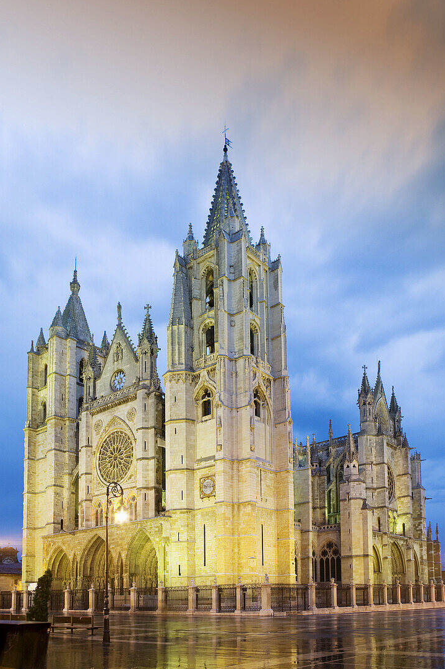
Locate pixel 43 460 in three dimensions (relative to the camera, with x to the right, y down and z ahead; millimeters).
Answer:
(-15917, 11211, 57077)

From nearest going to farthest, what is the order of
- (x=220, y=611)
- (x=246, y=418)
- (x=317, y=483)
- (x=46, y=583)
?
(x=46, y=583)
(x=220, y=611)
(x=246, y=418)
(x=317, y=483)

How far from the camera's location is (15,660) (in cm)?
1249

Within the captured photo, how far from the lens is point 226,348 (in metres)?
44.0

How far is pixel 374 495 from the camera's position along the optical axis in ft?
182

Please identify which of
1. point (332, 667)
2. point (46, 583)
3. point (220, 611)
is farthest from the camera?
point (220, 611)

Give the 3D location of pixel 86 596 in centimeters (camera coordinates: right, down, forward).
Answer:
(-936, 1798, 4410)

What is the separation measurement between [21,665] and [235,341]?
33.3 meters

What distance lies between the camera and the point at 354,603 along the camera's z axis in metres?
38.5

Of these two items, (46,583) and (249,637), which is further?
(46,583)

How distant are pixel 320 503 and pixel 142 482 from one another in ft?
59.8

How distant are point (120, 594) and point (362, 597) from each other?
52.5 feet

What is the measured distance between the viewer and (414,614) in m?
34.3

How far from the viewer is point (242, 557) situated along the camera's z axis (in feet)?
132

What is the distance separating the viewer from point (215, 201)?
52689 mm

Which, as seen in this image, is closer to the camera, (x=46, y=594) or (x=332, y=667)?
(x=332, y=667)

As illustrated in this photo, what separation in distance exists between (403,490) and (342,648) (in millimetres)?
47288

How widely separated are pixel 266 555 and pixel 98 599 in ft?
39.0

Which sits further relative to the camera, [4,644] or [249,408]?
[249,408]

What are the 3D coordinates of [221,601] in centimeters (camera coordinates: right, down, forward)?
(-7, 1540, 3697)

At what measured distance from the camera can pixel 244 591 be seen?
35.3 m

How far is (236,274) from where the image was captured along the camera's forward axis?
46437 mm

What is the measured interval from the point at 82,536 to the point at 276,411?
57.5 ft
